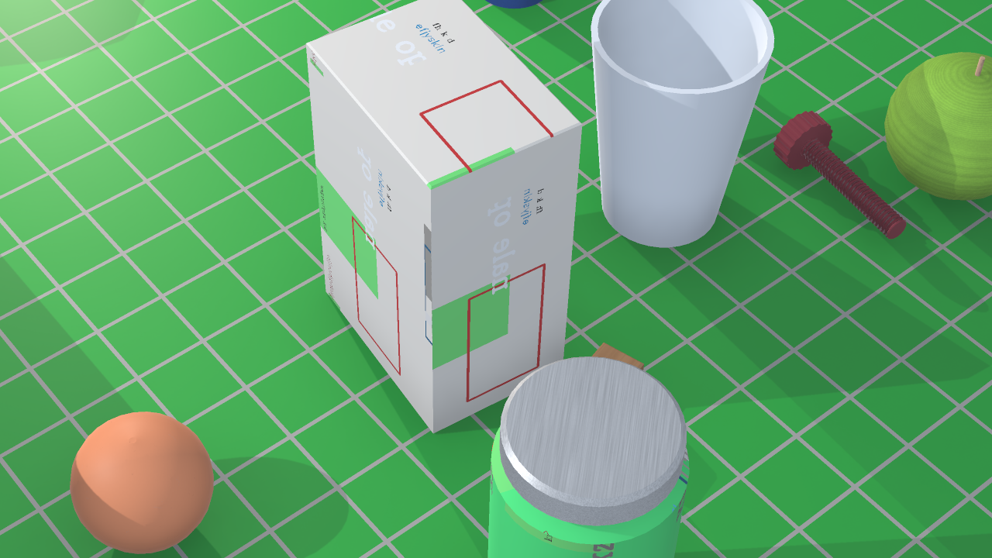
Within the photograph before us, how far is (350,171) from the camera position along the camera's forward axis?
699 mm

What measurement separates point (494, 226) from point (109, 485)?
7.07 inches

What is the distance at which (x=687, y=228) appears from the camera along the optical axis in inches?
31.91

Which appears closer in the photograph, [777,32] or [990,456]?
[990,456]

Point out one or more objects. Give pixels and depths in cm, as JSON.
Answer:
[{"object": "jar", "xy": [588, 465], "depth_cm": 56.6}, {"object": "cup", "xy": [670, 129], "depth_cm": 74.9}]

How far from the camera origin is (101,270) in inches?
31.59

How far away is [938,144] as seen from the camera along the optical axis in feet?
2.633

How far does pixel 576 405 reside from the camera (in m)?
0.583

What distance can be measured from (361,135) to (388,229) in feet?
0.136

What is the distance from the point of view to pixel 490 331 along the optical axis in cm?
71.5

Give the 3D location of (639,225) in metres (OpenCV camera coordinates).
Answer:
(0.068, -0.025, 0.810)

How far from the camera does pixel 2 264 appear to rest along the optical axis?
31.64 inches

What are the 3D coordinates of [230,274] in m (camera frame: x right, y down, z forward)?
(-0.125, -0.002, 0.803)

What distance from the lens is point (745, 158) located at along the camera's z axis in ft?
2.828

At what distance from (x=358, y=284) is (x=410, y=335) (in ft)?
0.151

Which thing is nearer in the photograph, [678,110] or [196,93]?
[678,110]

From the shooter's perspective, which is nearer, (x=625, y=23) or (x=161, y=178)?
(x=625, y=23)

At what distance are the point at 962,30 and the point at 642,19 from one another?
0.763 ft
